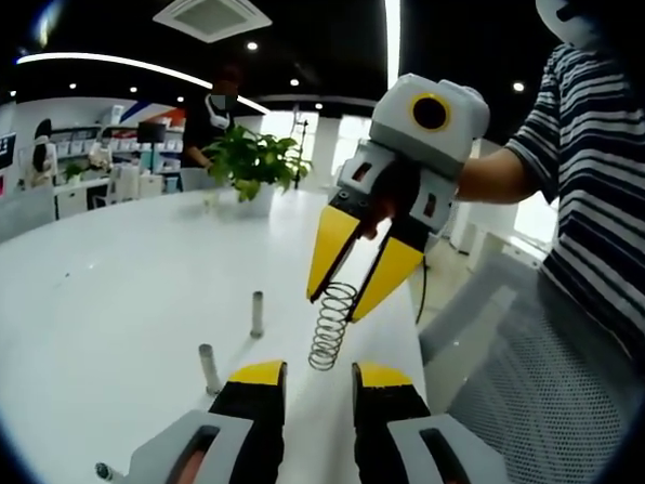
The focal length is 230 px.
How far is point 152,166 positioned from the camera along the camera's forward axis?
2875 millimetres

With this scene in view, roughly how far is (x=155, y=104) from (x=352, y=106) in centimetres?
433.9

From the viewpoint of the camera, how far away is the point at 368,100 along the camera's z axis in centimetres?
398.0

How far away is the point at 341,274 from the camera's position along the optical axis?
1.476ft

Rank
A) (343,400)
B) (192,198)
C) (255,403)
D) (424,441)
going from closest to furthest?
(424,441)
(255,403)
(343,400)
(192,198)

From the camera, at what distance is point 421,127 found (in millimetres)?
134

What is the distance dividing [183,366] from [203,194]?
1.176 meters

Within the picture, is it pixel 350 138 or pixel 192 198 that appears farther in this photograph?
pixel 350 138

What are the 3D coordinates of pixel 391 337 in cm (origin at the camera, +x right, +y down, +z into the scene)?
(9.3, 12.7, 28.0)

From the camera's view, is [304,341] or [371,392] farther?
[304,341]

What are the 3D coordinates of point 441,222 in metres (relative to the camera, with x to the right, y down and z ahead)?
(0.073, -0.013, 0.128)

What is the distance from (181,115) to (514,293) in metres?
5.894

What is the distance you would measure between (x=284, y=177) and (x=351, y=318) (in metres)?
0.756

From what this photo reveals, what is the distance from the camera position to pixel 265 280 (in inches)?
14.87

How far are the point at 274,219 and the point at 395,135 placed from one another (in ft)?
2.287

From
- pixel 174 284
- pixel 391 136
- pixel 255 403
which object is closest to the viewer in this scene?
pixel 255 403

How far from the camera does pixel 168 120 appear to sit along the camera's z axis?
369.9cm

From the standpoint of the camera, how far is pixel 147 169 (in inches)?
111.82

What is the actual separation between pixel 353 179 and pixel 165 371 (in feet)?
0.786

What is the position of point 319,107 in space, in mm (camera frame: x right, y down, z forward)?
(-68, -3067, 4596)

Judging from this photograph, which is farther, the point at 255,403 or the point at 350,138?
the point at 350,138

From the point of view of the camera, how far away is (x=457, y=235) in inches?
163.24

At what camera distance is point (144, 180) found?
2.147 m
